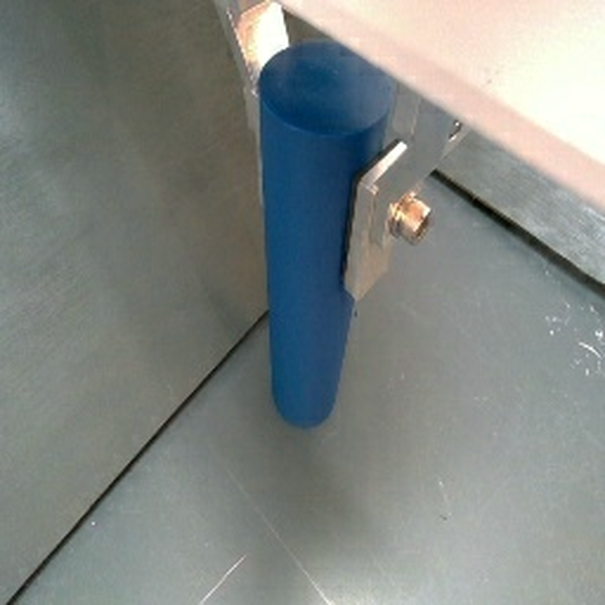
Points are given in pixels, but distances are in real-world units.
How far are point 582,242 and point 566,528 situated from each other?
0.525 ft

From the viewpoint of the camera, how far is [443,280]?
0.275m

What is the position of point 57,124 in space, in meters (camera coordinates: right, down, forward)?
(-0.113, -0.065, 0.175)

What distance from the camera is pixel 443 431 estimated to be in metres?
0.222

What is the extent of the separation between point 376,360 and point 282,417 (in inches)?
2.70

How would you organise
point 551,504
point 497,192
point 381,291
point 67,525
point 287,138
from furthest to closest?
point 497,192
point 381,291
point 551,504
point 67,525
point 287,138

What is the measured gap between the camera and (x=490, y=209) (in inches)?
12.09

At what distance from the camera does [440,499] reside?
8.04 inches

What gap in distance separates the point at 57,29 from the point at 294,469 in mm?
205

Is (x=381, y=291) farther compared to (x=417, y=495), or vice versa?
(x=381, y=291)

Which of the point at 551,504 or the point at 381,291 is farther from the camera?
the point at 381,291

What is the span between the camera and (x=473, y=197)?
1.020 feet

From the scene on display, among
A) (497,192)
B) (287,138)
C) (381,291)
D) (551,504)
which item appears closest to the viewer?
(287,138)

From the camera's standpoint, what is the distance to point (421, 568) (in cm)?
18.9

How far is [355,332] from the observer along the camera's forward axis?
25.1 centimetres

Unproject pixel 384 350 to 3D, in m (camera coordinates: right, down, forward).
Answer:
(0.059, 0.023, 0.246)

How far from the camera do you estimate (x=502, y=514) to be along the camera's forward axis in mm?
202

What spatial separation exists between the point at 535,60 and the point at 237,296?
0.624 ft

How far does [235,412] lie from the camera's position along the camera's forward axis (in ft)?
0.731

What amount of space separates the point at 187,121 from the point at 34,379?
0.128 m

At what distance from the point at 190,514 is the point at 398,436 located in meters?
0.122

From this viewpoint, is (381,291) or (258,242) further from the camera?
(381,291)

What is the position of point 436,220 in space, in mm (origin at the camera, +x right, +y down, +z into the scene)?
(115, -52, 303)
